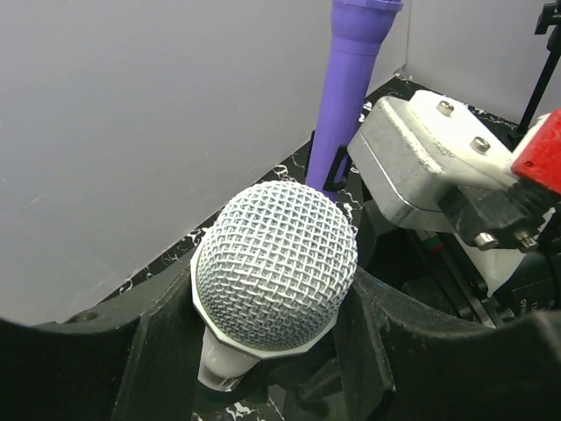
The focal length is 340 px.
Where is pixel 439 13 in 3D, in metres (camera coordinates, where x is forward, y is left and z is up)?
(0.679, -0.332, 0.400)

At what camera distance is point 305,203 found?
10.4 cm

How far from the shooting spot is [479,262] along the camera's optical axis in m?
0.146

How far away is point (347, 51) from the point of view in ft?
0.804

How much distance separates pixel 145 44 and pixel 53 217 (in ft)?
0.924

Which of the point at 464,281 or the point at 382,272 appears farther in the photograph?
the point at 382,272

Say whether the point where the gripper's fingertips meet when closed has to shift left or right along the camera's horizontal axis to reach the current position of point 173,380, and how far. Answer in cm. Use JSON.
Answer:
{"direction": "left", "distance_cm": 2.5}

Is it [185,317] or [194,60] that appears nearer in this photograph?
[185,317]

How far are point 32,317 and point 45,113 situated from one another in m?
0.351

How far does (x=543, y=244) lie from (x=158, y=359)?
0.165m

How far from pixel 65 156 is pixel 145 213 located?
0.166m

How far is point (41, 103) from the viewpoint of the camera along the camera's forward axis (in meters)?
0.417

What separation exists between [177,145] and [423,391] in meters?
0.556

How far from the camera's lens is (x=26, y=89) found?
1.312 ft

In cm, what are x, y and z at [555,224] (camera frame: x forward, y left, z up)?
(15.3, -12.7, -0.5)

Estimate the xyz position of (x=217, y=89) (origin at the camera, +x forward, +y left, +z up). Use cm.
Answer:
(55.5, 9.1, 20.1)

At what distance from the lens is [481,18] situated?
0.621 metres

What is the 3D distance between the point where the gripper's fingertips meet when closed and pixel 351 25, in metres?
0.177

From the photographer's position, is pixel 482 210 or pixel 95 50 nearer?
pixel 482 210

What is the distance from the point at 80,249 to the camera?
1.822 feet

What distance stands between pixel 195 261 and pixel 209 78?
0.487m

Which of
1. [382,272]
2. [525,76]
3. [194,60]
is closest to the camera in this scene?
[382,272]

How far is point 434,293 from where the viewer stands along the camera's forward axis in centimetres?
14.8

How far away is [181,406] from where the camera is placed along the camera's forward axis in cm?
10.2

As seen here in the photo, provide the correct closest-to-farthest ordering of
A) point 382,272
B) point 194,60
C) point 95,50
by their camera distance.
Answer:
point 382,272, point 95,50, point 194,60

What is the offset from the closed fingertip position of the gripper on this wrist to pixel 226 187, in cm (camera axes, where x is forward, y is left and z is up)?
(53.2, 9.2, 7.0)

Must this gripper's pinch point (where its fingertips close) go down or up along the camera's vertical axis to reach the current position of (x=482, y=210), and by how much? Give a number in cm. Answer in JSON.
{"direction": "up", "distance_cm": 1.9}
